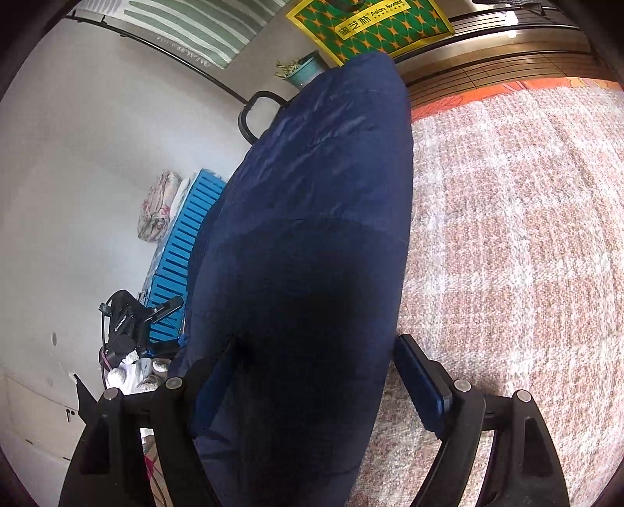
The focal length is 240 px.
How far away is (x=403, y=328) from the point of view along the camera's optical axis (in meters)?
0.110

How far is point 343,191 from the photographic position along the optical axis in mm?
117

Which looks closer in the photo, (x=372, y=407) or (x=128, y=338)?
(x=372, y=407)

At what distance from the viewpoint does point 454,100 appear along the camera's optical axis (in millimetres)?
132

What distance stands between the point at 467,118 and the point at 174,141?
1.802 metres

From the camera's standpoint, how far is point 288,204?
0.445ft

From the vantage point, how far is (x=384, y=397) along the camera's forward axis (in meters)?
0.100

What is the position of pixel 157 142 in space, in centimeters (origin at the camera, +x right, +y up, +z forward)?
(-114.3, 91.8, 132.0)

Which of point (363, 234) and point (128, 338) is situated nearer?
point (363, 234)

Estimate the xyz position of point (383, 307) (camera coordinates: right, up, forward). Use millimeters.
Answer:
(30, -17, 99)

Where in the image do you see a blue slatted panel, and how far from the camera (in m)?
(183, 249), 1.473 m

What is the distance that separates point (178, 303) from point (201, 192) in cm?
157.1

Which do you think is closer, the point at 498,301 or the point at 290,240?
the point at 498,301

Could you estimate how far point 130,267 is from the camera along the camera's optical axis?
1808 mm

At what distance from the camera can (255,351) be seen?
11.0 cm

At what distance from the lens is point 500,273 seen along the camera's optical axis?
0.271 feet

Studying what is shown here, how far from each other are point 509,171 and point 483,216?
0.034 metres

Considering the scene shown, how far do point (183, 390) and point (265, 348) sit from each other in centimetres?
4.7
